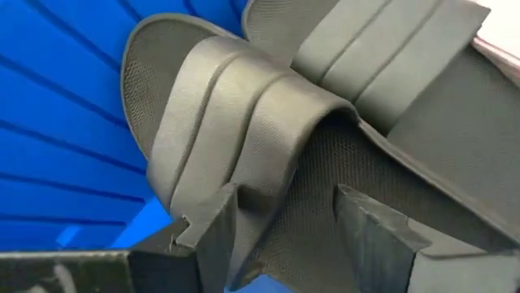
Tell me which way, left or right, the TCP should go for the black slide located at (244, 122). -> It's left for the black slide located at (244, 122).
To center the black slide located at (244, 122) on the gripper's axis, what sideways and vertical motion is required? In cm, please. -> You'd move 1.7 cm left and 2.9 cm up.
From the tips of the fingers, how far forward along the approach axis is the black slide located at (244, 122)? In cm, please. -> 0.7 cm forward.
